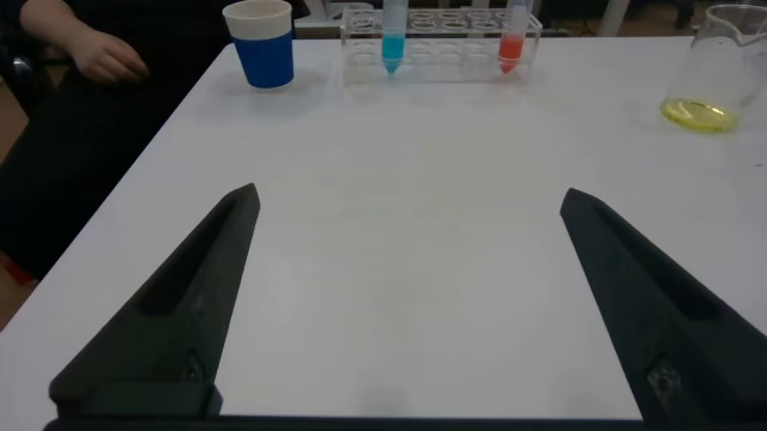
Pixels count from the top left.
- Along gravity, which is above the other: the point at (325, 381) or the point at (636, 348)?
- The point at (636, 348).
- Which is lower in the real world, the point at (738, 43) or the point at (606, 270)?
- The point at (738, 43).
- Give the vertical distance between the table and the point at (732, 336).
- ~0.162 m.
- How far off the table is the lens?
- ~0.231 m.
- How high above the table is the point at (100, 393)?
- ~0.164 m.
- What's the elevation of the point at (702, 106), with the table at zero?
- ~0.031 m.
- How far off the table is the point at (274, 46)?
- ~0.058 m.
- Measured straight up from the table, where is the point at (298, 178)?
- ~0.000 m.
